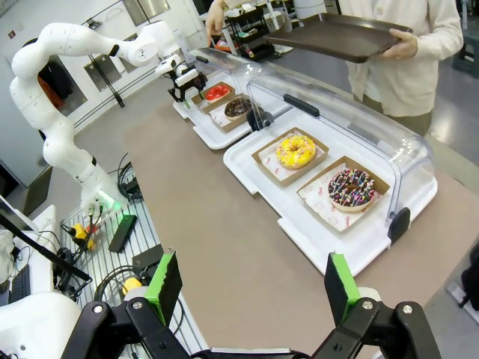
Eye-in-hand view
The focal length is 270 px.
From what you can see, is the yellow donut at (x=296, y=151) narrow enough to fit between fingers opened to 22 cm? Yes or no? Yes.
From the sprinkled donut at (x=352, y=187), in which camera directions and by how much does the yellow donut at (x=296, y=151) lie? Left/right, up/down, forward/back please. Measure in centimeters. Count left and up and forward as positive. 8.5, 8.2, 12.1
